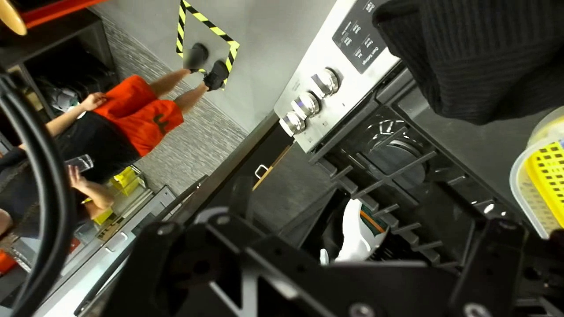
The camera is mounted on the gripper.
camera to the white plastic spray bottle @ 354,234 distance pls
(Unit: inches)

28 in

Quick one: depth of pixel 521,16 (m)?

0.26 m

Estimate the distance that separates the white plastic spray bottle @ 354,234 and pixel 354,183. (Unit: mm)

115 mm

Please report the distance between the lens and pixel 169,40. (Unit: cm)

215 cm

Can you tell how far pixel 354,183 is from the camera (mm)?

695 mm

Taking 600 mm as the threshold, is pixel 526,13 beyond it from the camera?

no

